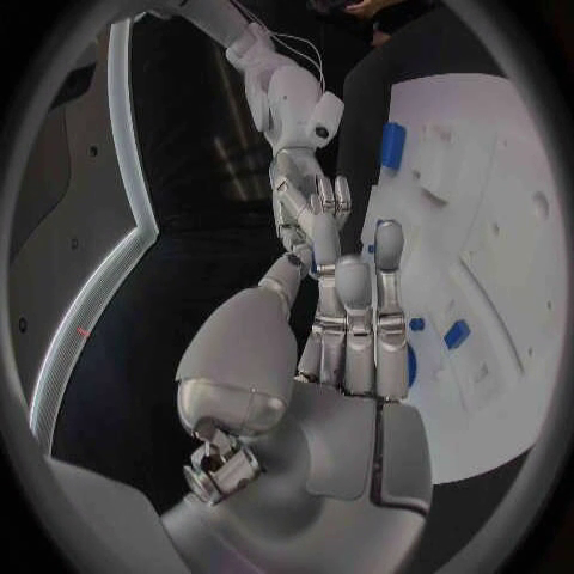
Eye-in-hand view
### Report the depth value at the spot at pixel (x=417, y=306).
18 centimetres

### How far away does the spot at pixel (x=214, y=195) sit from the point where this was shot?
127 centimetres

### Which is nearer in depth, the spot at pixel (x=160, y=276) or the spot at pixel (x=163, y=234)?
The spot at pixel (x=160, y=276)

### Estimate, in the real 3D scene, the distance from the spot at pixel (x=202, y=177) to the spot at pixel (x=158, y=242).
78 centimetres

